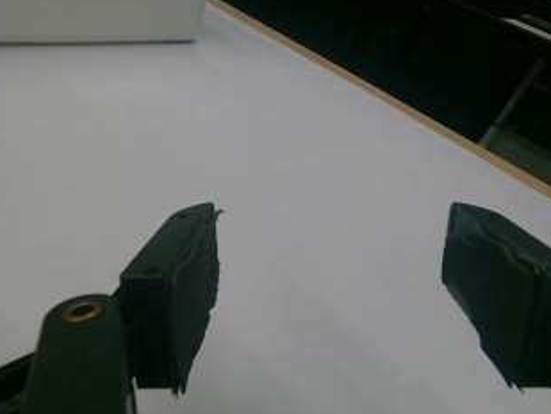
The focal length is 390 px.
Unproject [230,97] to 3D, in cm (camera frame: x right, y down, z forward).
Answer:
(-3.8, -9.6, 34.0)

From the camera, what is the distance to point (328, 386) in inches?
6.16

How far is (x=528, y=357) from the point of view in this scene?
6.9 cm

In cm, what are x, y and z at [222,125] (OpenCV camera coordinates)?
(-4.0, -6.2, 29.7)

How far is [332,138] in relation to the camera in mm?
333

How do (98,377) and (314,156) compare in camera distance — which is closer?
(98,377)

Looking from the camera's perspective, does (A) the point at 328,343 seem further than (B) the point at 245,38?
No

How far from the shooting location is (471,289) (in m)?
0.087

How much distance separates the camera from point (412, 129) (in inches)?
15.96

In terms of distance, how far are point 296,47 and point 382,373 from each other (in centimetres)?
52.4

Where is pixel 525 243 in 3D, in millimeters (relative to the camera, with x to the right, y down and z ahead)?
(51, 7, 76)

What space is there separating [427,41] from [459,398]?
1784 mm

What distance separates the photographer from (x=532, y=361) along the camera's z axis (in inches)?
2.73

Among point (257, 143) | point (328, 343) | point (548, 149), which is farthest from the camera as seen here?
point (548, 149)

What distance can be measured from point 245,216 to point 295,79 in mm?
247

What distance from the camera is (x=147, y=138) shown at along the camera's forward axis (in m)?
0.257

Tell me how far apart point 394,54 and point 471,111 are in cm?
40.9

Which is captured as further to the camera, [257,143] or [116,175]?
[257,143]

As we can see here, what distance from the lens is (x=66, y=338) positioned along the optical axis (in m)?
0.059

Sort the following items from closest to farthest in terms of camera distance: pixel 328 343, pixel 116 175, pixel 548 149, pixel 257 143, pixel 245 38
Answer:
pixel 328 343 < pixel 116 175 < pixel 257 143 < pixel 245 38 < pixel 548 149

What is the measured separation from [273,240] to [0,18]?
0.256 meters

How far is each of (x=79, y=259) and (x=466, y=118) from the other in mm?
1762

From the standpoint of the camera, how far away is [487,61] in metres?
1.508
